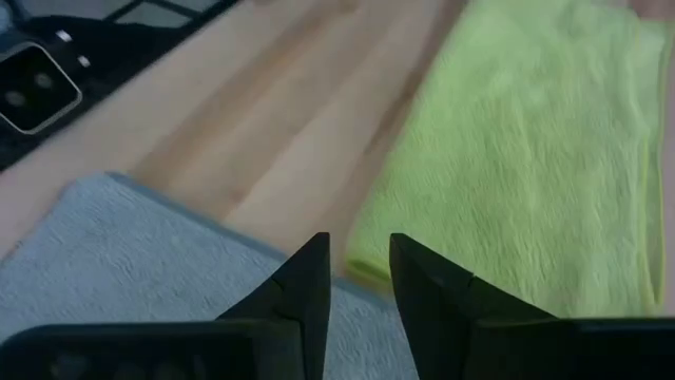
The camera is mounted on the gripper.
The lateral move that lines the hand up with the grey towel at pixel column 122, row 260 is 12.2 centimeters left.
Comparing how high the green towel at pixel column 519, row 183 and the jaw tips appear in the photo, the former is higher.
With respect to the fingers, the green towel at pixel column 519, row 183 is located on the right.
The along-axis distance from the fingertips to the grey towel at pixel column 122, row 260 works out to 5.7 centimeters.
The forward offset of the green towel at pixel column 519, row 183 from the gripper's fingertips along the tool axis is 9.0 centimeters.
